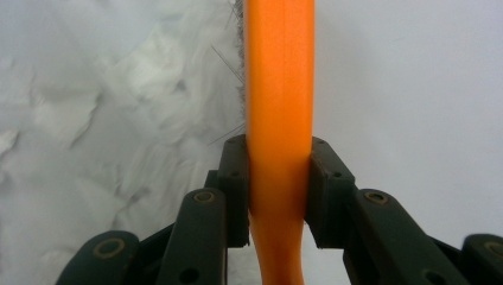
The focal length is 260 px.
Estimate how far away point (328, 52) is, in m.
0.188
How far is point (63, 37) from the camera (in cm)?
17.3
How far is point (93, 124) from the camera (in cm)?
16.9
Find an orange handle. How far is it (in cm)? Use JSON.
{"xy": [278, 19], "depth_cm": 8.0}
